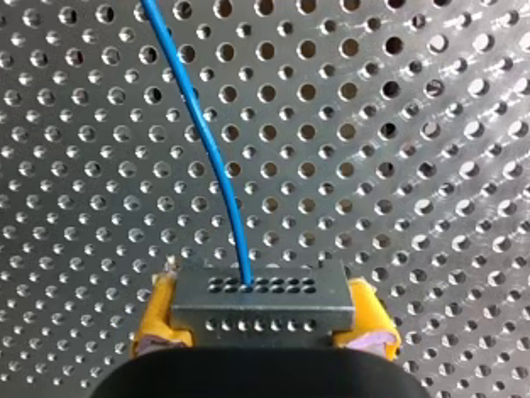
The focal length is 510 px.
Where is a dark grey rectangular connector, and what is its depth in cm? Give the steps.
Location: (285, 312)
Edges: (173, 302), (352, 308)
Span in the image = sqrt((352 - 173)**2 + (308 - 302)**2) = 179 px
Actual span ~ 3.9 cm
Depth = focal length * actual span / span in the image = 510 * 3.9 / 179 = 11.1 cm
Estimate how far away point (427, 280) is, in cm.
28.0
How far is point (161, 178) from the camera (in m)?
0.28
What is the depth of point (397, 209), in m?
0.27
